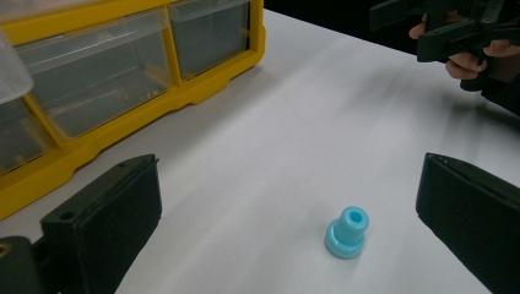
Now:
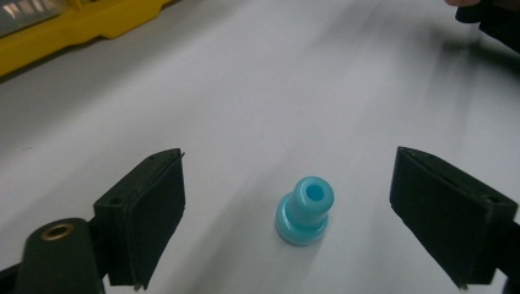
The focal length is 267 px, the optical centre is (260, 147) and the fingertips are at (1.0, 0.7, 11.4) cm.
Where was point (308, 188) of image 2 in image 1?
[350, 213]
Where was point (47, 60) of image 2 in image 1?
[154, 121]
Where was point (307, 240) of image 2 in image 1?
[350, 253]
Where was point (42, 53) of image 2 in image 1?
[155, 117]
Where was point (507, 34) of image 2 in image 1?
[504, 100]
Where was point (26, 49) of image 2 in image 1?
[148, 115]
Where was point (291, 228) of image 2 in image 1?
[338, 243]
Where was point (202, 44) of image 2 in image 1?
[261, 108]
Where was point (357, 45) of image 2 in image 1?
[381, 107]
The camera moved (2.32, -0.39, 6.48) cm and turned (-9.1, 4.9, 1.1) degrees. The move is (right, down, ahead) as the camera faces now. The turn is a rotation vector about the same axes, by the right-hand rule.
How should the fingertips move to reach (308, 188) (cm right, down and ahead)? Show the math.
In image 1: (350, 213)
Lens distortion: small
With the camera's turn undone = (350, 213) rotated by (9.1, -4.9, -1.1) degrees = (324, 167)
Disparity in y = 167 - 188 = -21 px
Pixels from centre = 167 - 147 = 20 px
Depth = (focal length * move down - pixels from centre * move ahead) / disparity = (267 * (-0.39) - 20 * 6.48) / (-21) = (-104.13 - 129.6) / (-21) = -233.73 / (-21) = 11.1 cm
Right of the camera = (x - centre x) * depth / focal length = (308 - 260) * 11.1 / 267 = 2.0 cm
Down from the camera = (y - centre y) * depth / focal length = (188 - 147) * 11.1 / 267 = 1.7 cm
From the fingertips = (right, down, depth) - fingertips = (2.0, 1.7, 11.1) - (1.0, 0.7, 11.4) = (1.0, 1.0, -0.3) cm
Between the fingers? yes
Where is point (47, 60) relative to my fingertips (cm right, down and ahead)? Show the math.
In image 1: (154, 121)
Lens distortion: small
With the camera's turn undone = (154, 121) rotated by (9.1, -4.9, -1.1) degrees = (122, 78)
Disparity in x = 122 - 47 = 75 px
Pixels from centre = 122 - 260 = -138 px
Depth = (focal length * move right - pixels from centre * move ahead) / disparity = (267 * 2.32 - (-138) * 6.48) / 75 = (619.44 - (-894.24)) / 75 = 1513.68 / 75 = 20.2 cm
Right of the camera: about -16.3 cm
Down from the camera: about -6.6 cm
From the fingertips = (right, down, depth) - fingertips = (-16.3, -6.6, 20.2) - (1.0, 0.7, 11.4) = (-17.3, -7.3, 8.8) cm
Between the fingers? no
